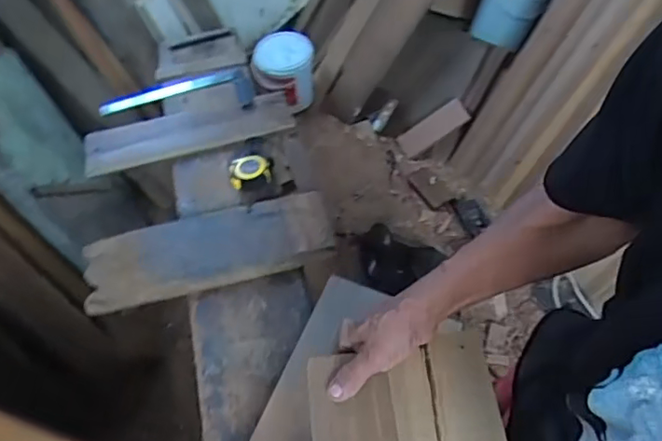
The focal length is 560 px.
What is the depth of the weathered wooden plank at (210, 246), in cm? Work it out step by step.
Edges: (86, 280), (329, 219)
Real size: about 39.9 cm
Size in the image = sqrt((329 - 86)^2 + (280 - 219)^2) = 251 px
Depth = focal length * real size / size in the image = 560 * 39.9 / 251 = 89.0 cm
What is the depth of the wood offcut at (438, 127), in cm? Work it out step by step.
Edges: (401, 150), (465, 107)
Real size: about 24.0 cm
Size in the image = sqrt((465 - 401)^2 + (150 - 107)^2) = 77 px
Depth = focal length * real size / size in the image = 560 * 24.0 / 77 = 174.5 cm
